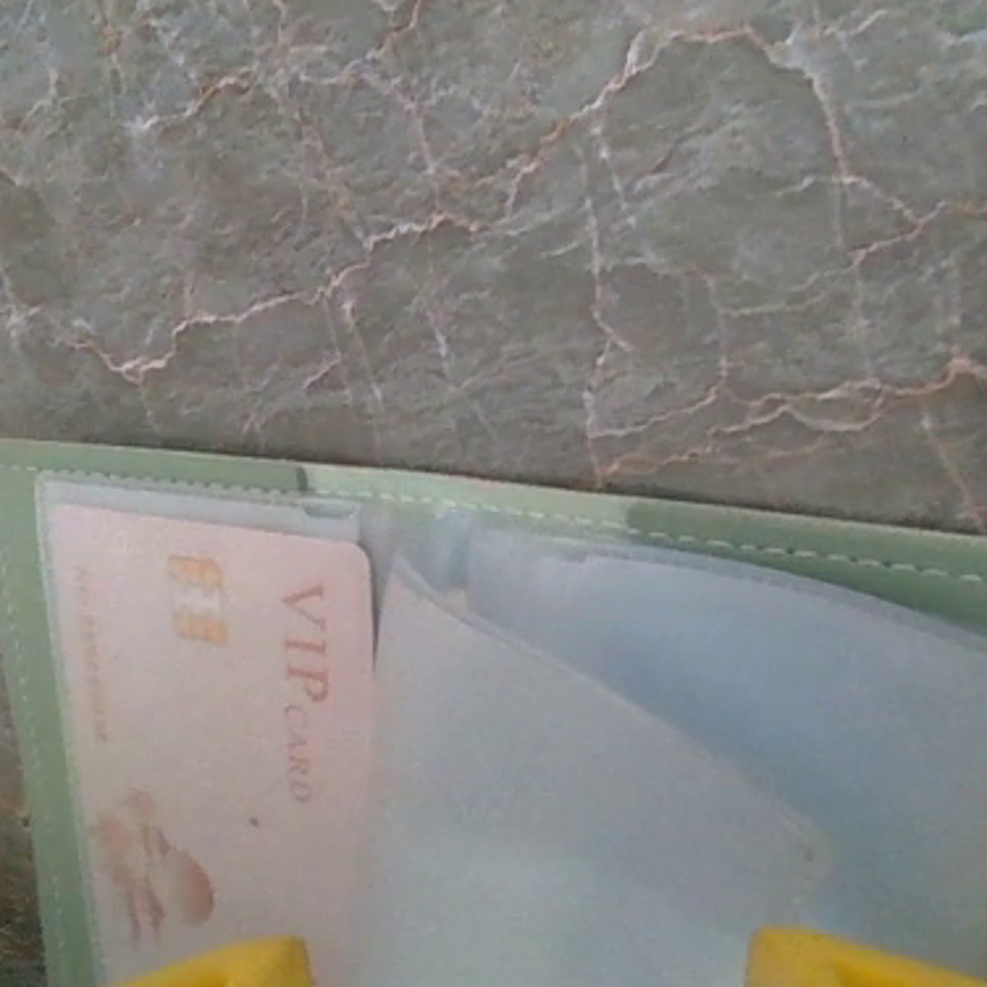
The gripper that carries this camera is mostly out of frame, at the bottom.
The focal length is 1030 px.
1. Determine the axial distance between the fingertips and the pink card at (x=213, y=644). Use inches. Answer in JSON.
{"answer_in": 2.0}
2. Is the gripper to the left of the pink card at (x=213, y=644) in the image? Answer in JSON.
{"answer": false}
